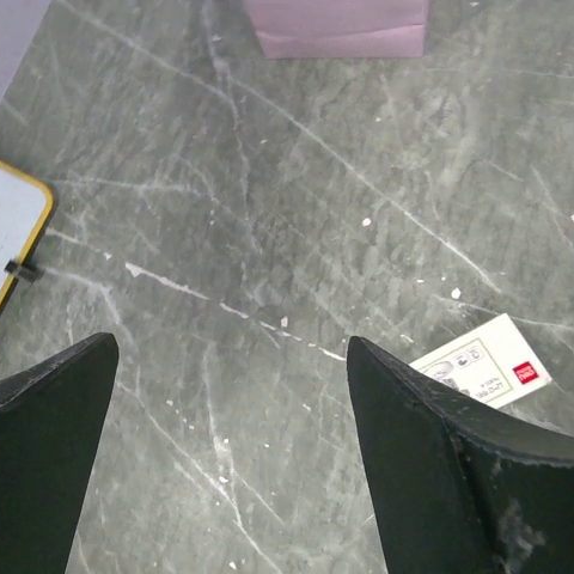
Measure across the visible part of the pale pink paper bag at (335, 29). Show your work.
Physical size ~ 14.8 cm
Edge pixels: (256, 29), (425, 29)
Size in the image = 425 - 256 = 169 px
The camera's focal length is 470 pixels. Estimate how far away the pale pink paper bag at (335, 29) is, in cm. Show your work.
Depth = focal length * physical size / size in the image = 470 * 14.8 / 169 = 41.2 cm
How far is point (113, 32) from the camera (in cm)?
54.4
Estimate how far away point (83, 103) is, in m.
0.536
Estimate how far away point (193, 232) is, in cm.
45.7
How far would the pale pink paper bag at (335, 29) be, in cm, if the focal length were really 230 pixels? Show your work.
Depth = focal length * physical size / size in the image = 230 * 14.8 / 169 = 20.1 cm
